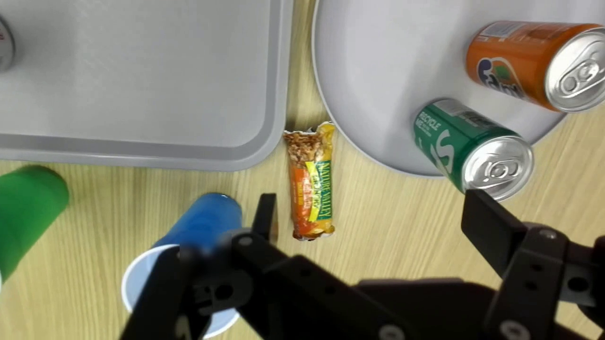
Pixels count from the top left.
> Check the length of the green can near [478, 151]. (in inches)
4.3
